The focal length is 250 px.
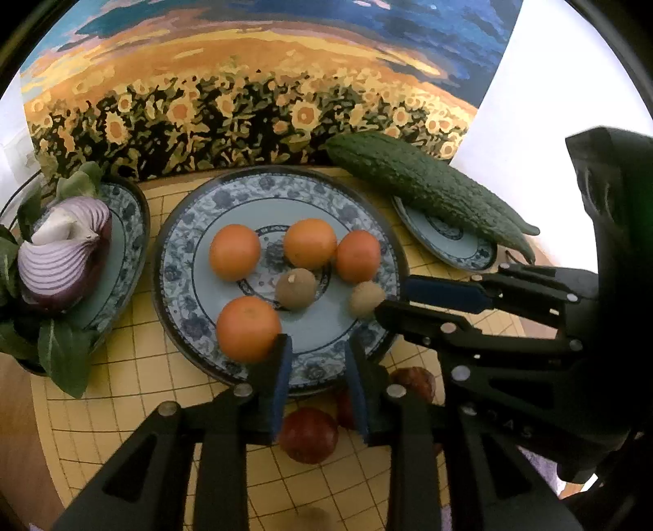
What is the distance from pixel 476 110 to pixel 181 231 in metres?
0.352

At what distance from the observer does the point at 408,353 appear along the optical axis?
0.544 feet

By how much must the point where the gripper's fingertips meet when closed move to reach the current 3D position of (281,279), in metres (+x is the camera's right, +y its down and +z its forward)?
(-0.020, -0.035, 0.016)

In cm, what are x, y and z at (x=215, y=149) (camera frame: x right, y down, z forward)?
(-9.1, -11.8, 19.4)

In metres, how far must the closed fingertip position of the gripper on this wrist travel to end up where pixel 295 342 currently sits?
0.021

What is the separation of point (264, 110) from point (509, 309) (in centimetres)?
23.5

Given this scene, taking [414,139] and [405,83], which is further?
[414,139]

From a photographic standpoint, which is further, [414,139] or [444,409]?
[414,139]

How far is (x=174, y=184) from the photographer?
18.8 cm

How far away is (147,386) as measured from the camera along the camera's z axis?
4.56 inches

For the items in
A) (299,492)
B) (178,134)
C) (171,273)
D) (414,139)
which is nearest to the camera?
(299,492)

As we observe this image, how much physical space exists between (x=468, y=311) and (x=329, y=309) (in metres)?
0.088

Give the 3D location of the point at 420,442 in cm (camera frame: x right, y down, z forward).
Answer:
(2.9, 4.4, 5.3)

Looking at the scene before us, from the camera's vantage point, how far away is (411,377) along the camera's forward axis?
13.0 cm

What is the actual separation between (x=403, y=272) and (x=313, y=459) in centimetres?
13.6

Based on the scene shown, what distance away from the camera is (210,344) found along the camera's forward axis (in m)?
0.128

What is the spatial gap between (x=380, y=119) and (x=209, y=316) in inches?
9.41

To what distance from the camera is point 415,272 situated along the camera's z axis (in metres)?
0.203

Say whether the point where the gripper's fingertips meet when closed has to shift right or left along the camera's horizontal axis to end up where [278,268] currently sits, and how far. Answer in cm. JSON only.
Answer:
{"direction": "left", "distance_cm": 2.5}

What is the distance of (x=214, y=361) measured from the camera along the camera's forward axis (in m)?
0.122

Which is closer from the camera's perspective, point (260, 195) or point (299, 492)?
point (299, 492)

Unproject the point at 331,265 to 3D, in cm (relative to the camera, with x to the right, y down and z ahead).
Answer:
(1.1, -0.9, 17.8)

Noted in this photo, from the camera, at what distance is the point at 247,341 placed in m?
0.115

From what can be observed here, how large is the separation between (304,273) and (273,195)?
0.086 meters

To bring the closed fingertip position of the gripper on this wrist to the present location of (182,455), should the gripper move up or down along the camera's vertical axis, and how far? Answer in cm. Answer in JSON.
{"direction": "down", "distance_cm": 1.8}

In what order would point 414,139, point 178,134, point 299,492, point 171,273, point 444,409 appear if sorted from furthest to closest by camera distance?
point 414,139
point 178,134
point 171,273
point 299,492
point 444,409

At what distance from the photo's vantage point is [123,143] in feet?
0.479
